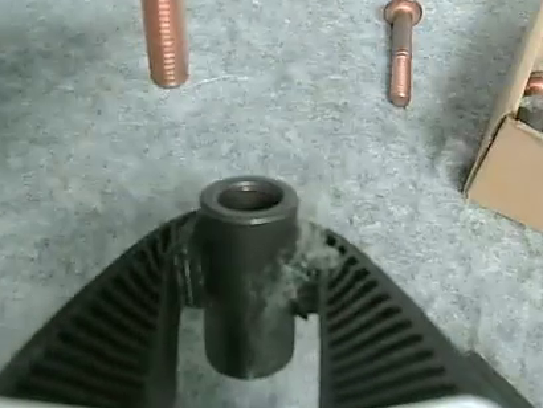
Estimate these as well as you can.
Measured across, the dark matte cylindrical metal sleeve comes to 1.6 centimeters.
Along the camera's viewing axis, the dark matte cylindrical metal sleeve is 10.4 centimeters out.
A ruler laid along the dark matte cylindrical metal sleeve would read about 3.7 centimeters.
